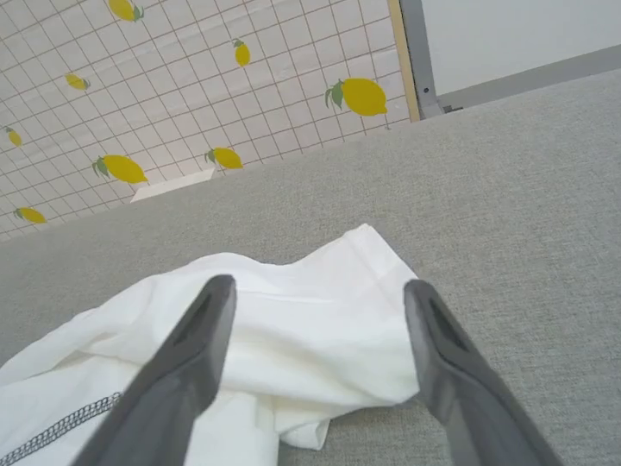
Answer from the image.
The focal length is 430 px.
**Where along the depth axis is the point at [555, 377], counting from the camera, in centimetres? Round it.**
approx. 19 cm

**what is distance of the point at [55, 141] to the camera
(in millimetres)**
approx. 986 mm

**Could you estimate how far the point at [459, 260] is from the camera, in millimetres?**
approx. 263 mm

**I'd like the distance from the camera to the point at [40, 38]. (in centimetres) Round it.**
approx. 84 cm

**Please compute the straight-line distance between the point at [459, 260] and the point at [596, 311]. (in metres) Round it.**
approx. 0.08 m

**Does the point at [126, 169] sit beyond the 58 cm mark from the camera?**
yep

